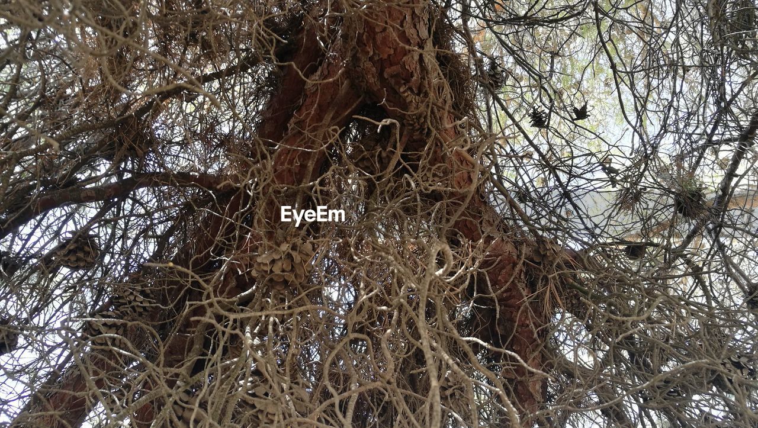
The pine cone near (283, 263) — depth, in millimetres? 878 mm
